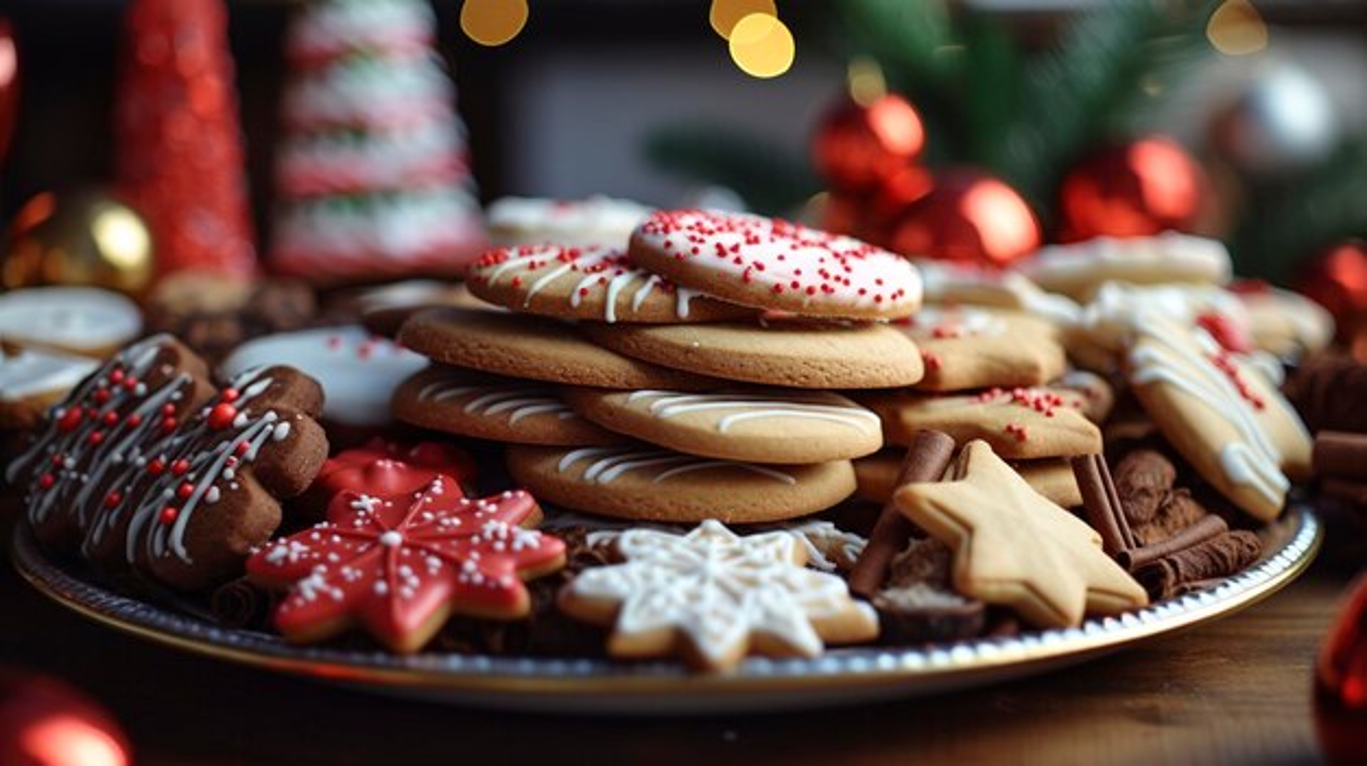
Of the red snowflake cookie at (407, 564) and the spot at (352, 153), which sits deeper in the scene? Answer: Probably the spot at (352, 153).
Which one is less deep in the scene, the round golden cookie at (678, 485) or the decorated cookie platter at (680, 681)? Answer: The decorated cookie platter is nearer the lens.
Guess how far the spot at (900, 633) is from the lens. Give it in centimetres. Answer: The depth is 46.2 cm.
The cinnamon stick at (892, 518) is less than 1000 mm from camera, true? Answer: Yep
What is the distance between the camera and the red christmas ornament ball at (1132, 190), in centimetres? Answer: Maybe 84.3 cm.
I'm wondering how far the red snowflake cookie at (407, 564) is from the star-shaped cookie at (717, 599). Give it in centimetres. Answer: approx 6.9 cm
